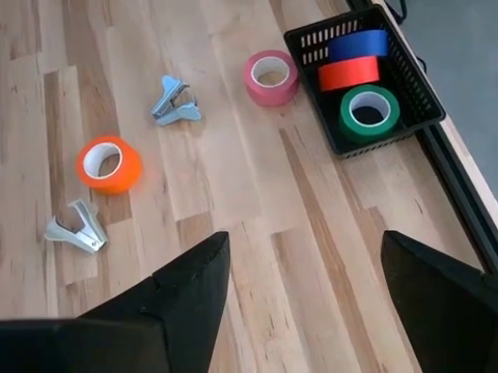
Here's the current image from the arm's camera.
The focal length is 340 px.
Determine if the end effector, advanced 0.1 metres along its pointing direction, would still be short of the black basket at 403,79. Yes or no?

Yes.

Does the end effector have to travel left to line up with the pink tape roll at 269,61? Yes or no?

Yes.

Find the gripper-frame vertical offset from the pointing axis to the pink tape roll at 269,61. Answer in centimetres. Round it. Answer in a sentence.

The gripper's vertical error to the pink tape roll at 269,61, expressed in its own frame, is 6 centimetres up.

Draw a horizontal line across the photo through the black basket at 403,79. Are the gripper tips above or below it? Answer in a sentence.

The gripper tips appear below the black basket at 403,79 in the photo.

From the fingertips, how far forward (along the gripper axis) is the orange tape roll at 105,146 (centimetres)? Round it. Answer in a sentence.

The gripper's remaining advance to be level with the orange tape roll at 105,146 is 26 centimetres.

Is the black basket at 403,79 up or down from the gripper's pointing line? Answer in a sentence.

To aim directly at the black basket at 403,79, the end effector must shift, in its own frame, up.

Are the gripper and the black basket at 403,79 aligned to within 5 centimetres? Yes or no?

No.

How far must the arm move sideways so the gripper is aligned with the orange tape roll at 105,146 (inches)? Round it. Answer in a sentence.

The lateral shift required before the jaws line up with the orange tape roll at 105,146 is 8 inches to the left.

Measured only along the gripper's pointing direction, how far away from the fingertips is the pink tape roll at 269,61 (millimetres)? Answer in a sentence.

The forward distance from the fingertips along the gripper's pointing direction to the pink tape roll at 269,61 is 321 millimetres.

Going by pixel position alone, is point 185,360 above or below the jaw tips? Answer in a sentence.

Point 185,360 appears below the jaw tips in the shot.

